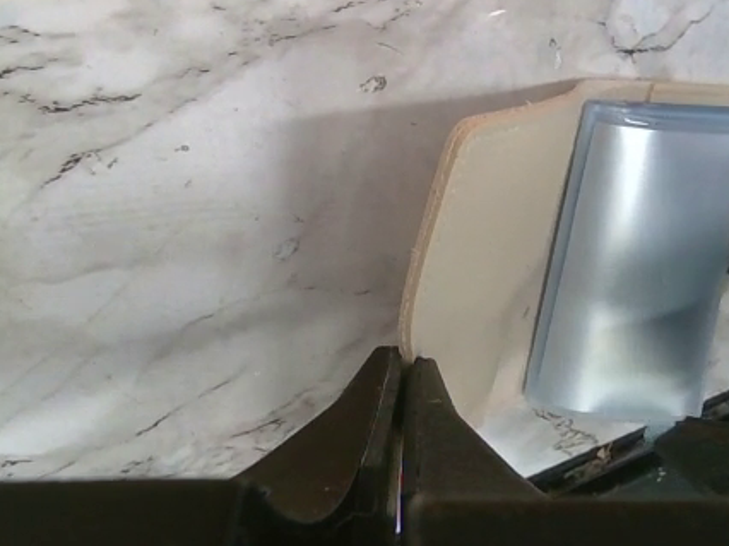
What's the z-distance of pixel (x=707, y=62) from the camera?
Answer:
7.4 in
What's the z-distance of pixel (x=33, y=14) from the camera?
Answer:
5.0 in
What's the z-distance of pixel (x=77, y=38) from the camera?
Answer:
5.2 in
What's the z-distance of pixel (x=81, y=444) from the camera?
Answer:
6.6 in
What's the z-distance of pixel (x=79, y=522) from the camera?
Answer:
1.3 in
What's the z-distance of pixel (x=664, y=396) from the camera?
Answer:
8.0 in
